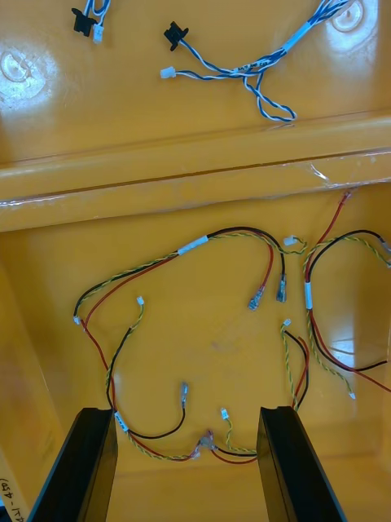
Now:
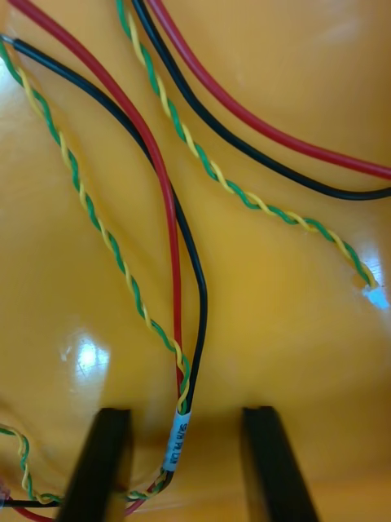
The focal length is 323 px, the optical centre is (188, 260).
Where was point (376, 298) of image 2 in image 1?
[352, 395]
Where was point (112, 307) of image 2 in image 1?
[280, 387]
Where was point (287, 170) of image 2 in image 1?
[336, 363]
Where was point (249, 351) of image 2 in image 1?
[314, 405]
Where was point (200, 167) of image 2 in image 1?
[315, 358]
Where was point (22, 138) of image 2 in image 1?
[276, 346]
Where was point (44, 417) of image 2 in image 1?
[241, 418]
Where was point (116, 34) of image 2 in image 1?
[306, 332]
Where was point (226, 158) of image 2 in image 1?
[322, 358]
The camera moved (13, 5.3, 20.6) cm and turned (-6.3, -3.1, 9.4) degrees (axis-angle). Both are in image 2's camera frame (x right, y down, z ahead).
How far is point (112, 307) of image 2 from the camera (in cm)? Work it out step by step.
In image 1: (280, 387)
Lens distortion: small
Without the rotation = (280, 387) rotated by (6.3, 3.1, -9.4) degrees = (312, 332)
Shift in x = 312 - 112 = 200 px
Pixels from centre = 312 - 188 = 124 px
Depth = (focal length * move right - pixels from centre * move ahead) / shift = (323 * 13 - 124 * 20.6) / 200 = (4199 - 2554.4) / 200 = 1644.6 / 200 = 8.2 cm
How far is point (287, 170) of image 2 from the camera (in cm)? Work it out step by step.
In image 1: (336, 363)
Lens distortion: small
Without the rotation = (336, 363) rotated by (6.3, 3.1, -9.4) degrees = (366, 301)
Shift in y = 301 - 170 = 131 px
Pixels from centre = 301 - 260 = 41 px
Depth = (focal length * move down - pixels from centre * move ahead) / shift = (323 * 5.3 - 41 * 20.6) / 131 = (1711.9 - 844.6) / 131 = 867.3 / 131 = 6.6 cm
